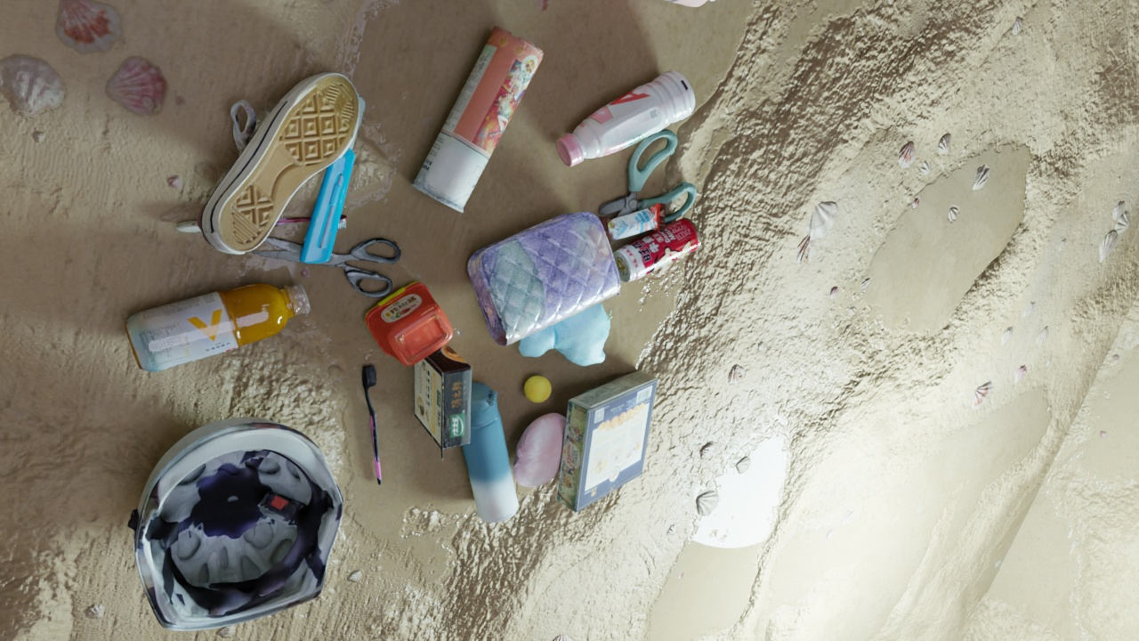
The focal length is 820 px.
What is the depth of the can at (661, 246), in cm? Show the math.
Opposite edges: (618, 269), (697, 230)
Physical size parallel to the image plane ≈ 13.2 cm
Apparent size = sqrt((697 - 618)^2 + (269 - 230)^2) = 88 px
Depth = focal length * physical size / apparent size = 820 * 13.2 / 88 = 123.0 cm
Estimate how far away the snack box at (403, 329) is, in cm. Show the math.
Opposite edges: (378, 345), (439, 305)
Physical size parallel to the image plane ≈ 9.2 cm
Apparent size = sqrt((439 - 378)^2 + (345 - 305)^2) = 73 px
Depth = focal length * physical size / apparent size = 820 * 9.2 / 73 = 103.3 cm
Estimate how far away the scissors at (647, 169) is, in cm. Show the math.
Opposite edges: (599, 206), (692, 205)
Physical size parallel to the image plane ≈ 13.5 cm
Apparent size = sqrt((692 - 599)^2 + (206 - 205)^2) = 93 px
Depth = focal length * physical size / apparent size = 820 * 13.5 / 93 = 119.0 cm
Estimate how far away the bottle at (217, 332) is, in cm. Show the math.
Opposite edges: (130, 345), (306, 295)
Physical size parallel to the image plane ≈ 20.6 cm
Apparent size = sqrt((306 - 130)^2 + (345 - 295)^2) = 183 px
Depth = focal length * physical size / apparent size = 820 * 20.6 / 183 = 92.3 cm
